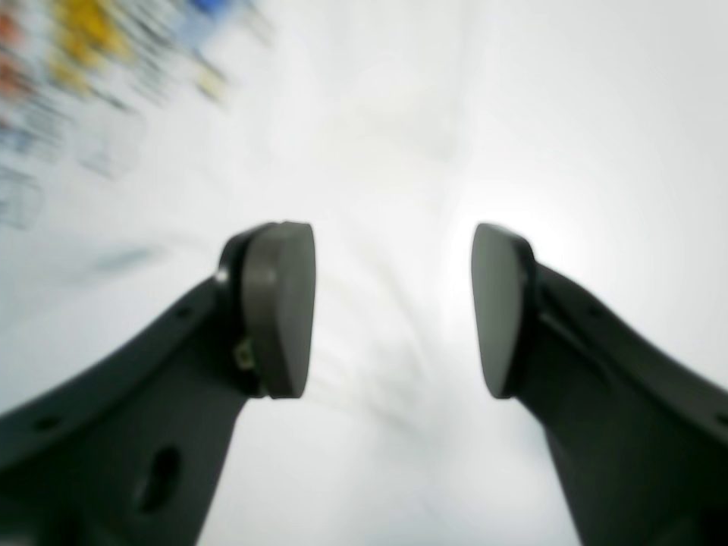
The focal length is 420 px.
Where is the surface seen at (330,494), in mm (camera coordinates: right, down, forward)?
(-17, 115, 216)

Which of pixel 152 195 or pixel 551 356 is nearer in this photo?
pixel 551 356

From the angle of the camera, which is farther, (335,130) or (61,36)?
(61,36)

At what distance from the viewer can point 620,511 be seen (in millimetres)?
61

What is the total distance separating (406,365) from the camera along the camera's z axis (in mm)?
212

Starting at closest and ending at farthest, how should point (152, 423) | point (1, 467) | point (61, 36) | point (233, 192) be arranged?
1. point (1, 467)
2. point (152, 423)
3. point (233, 192)
4. point (61, 36)

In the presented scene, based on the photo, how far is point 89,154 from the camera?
369 mm

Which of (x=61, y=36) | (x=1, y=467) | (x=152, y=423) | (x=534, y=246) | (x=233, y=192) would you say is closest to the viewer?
(x=1, y=467)

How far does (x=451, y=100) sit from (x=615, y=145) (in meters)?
0.088

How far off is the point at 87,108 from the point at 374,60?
0.285 m

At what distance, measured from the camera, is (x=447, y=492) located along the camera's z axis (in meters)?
0.190

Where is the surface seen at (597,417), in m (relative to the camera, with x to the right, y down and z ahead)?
(0.038, 0.023, 0.064)

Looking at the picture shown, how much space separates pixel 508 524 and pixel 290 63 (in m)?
0.297

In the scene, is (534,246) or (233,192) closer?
(534,246)

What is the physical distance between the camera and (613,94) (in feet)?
0.630

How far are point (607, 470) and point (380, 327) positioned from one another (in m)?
0.162

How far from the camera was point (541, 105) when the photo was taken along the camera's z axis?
20.7cm

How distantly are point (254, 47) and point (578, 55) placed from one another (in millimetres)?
220

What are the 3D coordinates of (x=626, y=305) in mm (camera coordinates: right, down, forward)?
(114, 14, 173)

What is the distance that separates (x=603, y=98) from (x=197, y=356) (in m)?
0.212

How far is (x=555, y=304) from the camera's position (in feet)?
0.255

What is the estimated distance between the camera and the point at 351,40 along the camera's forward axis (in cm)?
26.6

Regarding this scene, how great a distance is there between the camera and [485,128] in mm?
217
